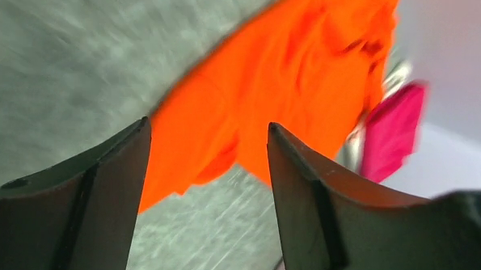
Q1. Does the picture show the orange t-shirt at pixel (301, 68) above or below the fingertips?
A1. above

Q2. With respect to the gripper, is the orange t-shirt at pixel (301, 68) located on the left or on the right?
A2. right

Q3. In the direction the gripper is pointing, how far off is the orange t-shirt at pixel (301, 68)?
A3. 199 mm

